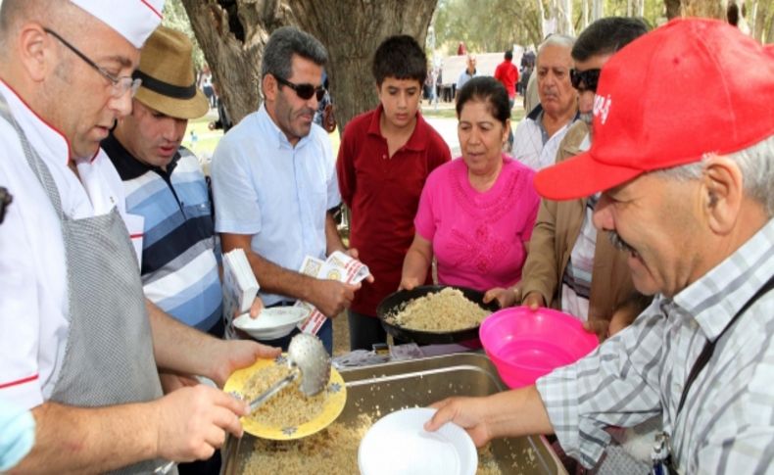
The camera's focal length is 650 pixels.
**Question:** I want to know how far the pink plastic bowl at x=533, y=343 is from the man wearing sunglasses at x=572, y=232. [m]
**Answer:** 0.29m.

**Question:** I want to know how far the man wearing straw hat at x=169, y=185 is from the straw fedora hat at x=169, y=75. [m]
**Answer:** 0.24m.

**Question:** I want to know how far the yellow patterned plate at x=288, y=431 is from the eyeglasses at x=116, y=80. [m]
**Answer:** 0.64m.

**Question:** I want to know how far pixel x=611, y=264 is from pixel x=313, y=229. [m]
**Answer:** 0.81m.

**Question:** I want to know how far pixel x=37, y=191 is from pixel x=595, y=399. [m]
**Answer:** 0.91m.

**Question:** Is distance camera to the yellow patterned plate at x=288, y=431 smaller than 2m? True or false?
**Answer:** True.

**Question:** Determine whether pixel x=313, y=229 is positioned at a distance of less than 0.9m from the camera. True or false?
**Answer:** False.

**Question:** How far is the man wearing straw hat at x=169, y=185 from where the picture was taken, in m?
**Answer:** 1.46m.

